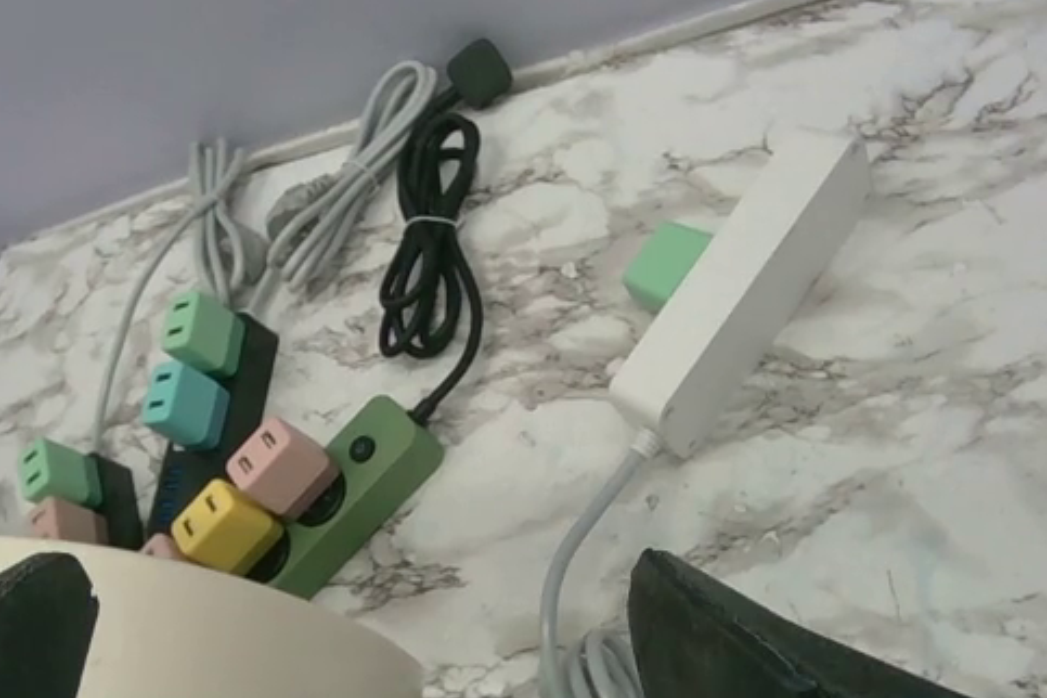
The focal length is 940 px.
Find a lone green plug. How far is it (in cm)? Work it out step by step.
Position in the image: (666, 265)
Edge pixels: (635, 301), (688, 227)
Apparent span = sqrt((688 - 635)^2 + (301 - 227)^2) = 91 px
True span ≈ 4.4 cm
Distance from the camera = focal length * true span / apparent span = 940 * 4.4 / 91 = 45.5 cm
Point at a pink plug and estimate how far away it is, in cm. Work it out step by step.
Position in the image: (280, 464)
Edge pixels: (248, 438), (315, 499)
Apparent span = sqrt((315 - 248)^2 + (499 - 438)^2) = 91 px
True span ≈ 4.8 cm
Distance from the camera = focal length * true span / apparent span = 940 * 4.8 / 91 = 49.6 cm
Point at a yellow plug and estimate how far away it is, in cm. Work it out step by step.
Position in the image: (226, 525)
Edge pixels: (188, 505), (259, 559)
Apparent span = sqrt((259 - 188)^2 + (559 - 505)^2) = 89 px
True span ≈ 4.8 cm
Distance from the camera = focal length * true span / apparent span = 940 * 4.8 / 89 = 50.7 cm
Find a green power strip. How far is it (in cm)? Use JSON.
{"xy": [369, 475], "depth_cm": 50.5}
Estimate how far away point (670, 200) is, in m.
0.512
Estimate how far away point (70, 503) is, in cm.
58.7
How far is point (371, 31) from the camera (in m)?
0.614
